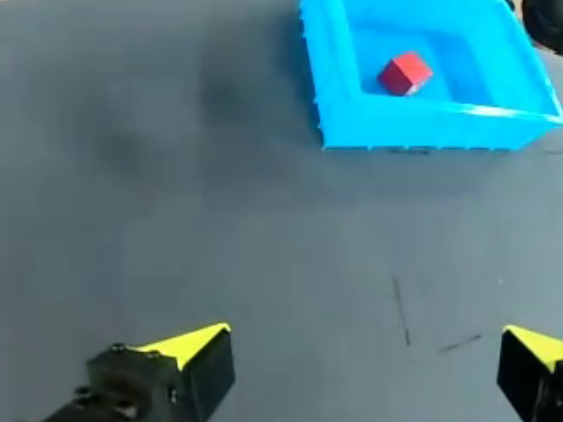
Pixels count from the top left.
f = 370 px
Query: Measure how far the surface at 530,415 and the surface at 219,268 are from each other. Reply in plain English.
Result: Approximately 19.0 centimetres.
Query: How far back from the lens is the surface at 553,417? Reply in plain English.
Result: Roughly 6.0 centimetres.
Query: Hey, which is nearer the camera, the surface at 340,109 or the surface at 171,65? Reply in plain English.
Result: The surface at 340,109 is nearer.
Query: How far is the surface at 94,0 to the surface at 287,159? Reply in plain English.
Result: Approximately 24.3 centimetres.
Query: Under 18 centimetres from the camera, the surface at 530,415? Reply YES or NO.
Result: YES.
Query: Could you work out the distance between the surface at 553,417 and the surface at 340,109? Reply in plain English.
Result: Close to 21.1 centimetres.
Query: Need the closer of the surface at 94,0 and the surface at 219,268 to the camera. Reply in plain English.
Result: The surface at 219,268 is closer to the camera.
